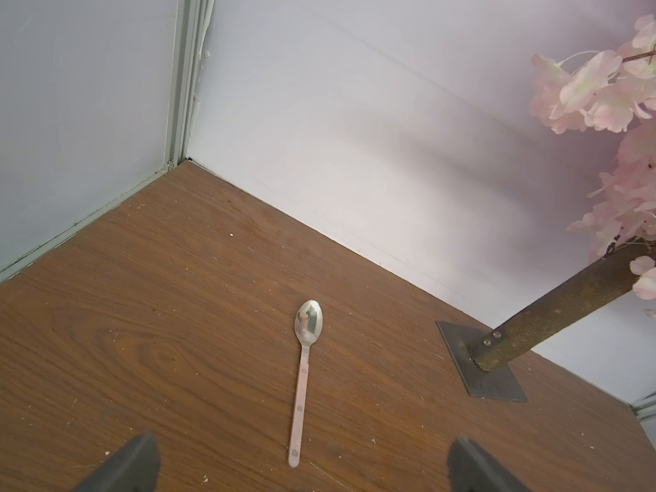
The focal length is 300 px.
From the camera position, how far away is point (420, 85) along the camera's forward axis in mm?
524

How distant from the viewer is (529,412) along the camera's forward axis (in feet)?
1.89

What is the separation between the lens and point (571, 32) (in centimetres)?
47.4

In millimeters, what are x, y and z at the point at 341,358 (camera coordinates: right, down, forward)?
(19, 160, 445)

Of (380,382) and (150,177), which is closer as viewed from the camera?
(380,382)

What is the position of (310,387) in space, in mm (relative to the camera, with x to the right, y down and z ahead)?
(-24, 175, 382)

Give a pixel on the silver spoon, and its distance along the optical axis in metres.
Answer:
[307, 325], 0.422 metres

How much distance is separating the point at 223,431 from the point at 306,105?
0.50 meters

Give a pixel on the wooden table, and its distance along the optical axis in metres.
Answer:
(103, 352), 0.291 metres

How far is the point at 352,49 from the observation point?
1.678 ft

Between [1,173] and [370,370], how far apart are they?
50.7 cm

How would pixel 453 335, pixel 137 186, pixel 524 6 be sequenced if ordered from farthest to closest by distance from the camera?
pixel 453 335
pixel 137 186
pixel 524 6

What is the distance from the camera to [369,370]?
17.85 inches

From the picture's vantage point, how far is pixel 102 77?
383 millimetres

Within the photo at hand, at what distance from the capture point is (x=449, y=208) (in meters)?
0.61

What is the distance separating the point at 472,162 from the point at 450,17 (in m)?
0.21

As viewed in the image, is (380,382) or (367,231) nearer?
(380,382)

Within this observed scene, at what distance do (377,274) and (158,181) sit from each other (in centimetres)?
46.9

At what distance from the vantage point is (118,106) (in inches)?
16.79
